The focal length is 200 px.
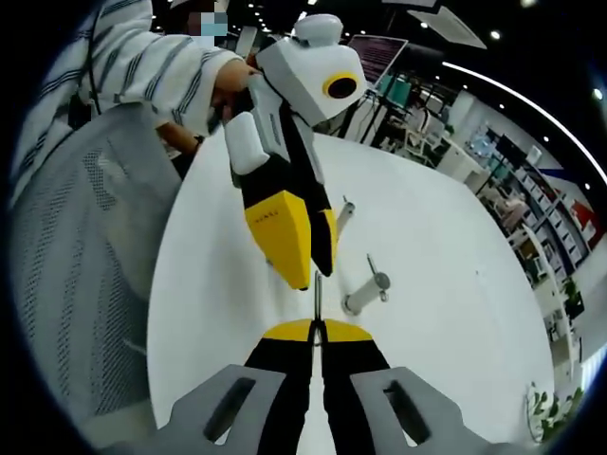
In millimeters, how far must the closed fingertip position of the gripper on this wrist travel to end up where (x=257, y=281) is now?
103

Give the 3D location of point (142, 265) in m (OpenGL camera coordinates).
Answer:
(-0.203, -0.041, -0.172)

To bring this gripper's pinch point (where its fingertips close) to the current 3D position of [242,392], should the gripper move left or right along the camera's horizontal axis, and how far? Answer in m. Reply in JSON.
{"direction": "left", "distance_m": 0.027}

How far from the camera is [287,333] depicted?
0.087 metres

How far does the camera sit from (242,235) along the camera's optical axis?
23.8 cm

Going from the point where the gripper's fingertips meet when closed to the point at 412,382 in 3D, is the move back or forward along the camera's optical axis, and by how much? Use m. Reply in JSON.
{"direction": "back", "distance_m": 0.080}

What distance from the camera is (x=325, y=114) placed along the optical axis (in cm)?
14.7

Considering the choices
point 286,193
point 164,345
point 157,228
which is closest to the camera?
point 286,193

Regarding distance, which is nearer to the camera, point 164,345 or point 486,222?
point 164,345

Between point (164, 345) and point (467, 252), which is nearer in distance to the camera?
point (164, 345)

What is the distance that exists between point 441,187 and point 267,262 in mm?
687

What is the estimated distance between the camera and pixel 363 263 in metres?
0.269

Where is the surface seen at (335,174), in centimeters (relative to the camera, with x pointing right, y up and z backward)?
(4.4, 11.7, -40.3)

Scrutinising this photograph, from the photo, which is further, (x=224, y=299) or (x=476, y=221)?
(x=476, y=221)

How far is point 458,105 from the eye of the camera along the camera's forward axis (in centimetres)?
356.4

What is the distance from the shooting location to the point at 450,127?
3111 millimetres

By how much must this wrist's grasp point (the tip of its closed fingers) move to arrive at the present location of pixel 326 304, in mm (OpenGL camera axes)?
(10, -19, -87)

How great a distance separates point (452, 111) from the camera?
3750mm

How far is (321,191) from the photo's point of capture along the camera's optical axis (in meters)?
0.149

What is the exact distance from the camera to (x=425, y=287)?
0.895ft

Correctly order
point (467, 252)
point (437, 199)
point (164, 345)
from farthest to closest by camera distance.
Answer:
point (437, 199), point (467, 252), point (164, 345)

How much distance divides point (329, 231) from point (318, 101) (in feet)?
0.326

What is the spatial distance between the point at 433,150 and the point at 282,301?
391.6 cm

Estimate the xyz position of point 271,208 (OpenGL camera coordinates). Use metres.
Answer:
(-0.021, 0.012, -0.098)

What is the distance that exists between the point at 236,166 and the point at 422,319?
0.282 m

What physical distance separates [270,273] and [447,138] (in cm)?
404.9

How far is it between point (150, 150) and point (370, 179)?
43.7 centimetres
